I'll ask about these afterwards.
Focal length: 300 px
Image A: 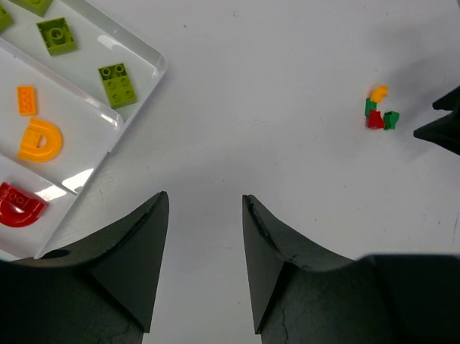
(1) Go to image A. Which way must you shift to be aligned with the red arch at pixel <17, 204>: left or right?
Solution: left
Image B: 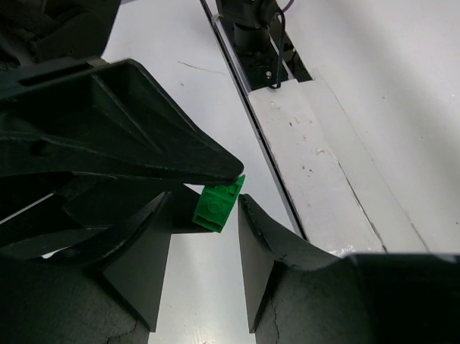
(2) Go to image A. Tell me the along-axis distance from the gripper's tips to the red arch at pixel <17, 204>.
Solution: approximately 83mm
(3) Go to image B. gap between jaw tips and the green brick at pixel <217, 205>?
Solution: approximately 13mm
